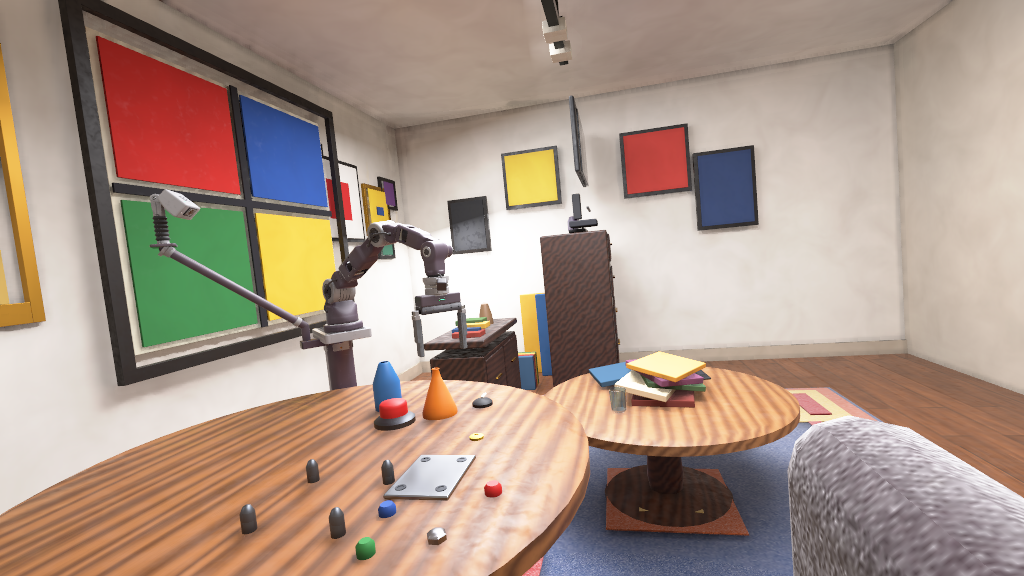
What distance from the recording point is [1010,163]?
285.7cm

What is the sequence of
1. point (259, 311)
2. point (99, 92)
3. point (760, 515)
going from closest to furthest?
point (760, 515), point (99, 92), point (259, 311)

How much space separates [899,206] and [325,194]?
4.85 metres

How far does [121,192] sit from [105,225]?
200mm

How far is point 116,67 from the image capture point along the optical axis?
2068 millimetres

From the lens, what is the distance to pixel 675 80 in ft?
14.03

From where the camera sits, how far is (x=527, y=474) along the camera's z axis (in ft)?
2.71

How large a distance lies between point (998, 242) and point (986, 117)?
2.719ft

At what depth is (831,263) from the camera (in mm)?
4133

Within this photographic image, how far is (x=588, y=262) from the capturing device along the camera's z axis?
352.7cm

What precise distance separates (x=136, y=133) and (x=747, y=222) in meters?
4.43

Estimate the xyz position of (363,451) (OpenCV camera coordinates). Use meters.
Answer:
(-0.327, 0.360, 1.004)

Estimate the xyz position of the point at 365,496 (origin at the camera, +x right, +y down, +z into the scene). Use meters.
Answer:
(-0.258, 0.367, 0.802)

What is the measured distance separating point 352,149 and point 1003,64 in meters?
4.67

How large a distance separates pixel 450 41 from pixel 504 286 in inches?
94.70

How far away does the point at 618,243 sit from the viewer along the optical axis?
4.52m

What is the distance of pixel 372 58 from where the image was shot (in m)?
3.25

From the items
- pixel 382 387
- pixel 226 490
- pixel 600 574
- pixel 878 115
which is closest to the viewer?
pixel 226 490

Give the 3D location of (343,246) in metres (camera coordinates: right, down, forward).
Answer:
(-1.340, -0.330, 3.626)

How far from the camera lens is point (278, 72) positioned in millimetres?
3218

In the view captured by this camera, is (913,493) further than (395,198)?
No

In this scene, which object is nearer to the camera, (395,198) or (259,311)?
(259,311)

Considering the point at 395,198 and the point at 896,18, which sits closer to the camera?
the point at 896,18
